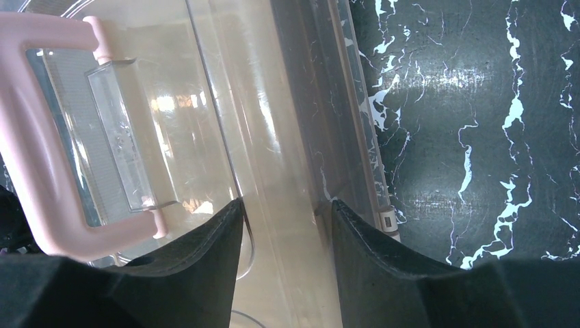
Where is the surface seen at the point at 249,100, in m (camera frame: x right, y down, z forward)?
(-0.019, -0.031, 0.139)

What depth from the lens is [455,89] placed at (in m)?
0.284

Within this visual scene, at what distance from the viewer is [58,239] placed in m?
0.130

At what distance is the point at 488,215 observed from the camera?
29.9 cm

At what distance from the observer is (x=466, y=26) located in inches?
10.63

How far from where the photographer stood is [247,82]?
138mm

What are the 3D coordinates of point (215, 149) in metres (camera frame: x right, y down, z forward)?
(-0.041, -0.009, 0.161)

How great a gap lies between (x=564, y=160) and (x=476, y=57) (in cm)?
12.3

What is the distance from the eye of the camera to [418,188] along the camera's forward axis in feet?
1.039

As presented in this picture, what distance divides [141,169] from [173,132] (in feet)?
0.103

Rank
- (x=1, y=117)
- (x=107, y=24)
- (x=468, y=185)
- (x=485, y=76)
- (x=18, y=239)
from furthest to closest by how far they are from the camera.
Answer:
(x=18, y=239), (x=468, y=185), (x=485, y=76), (x=107, y=24), (x=1, y=117)

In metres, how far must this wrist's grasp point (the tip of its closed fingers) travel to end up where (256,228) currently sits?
0.020

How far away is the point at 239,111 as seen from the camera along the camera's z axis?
142 millimetres

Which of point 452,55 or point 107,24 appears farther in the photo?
point 452,55

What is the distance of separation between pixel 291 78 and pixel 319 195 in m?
0.057

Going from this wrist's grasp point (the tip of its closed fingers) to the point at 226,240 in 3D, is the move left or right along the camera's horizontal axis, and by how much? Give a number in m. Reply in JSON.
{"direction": "left", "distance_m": 0.020}

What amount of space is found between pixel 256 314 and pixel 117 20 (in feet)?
0.599

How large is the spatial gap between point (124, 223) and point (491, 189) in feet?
1.048

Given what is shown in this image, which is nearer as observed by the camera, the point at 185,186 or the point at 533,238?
the point at 185,186

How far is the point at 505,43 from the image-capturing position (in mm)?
263

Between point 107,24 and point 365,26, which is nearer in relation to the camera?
point 107,24

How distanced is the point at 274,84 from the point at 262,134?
24 millimetres

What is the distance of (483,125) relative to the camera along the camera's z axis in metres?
0.283

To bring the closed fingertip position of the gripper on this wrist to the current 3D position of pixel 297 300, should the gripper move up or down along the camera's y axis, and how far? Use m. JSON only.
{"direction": "down", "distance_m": 0.049}

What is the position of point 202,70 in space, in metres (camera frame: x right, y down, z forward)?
(-0.046, -0.050, 0.153)

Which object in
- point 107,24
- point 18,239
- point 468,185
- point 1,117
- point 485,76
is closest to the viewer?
point 1,117

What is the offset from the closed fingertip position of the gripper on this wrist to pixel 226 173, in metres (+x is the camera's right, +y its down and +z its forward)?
(-0.033, -0.016, 0.011)
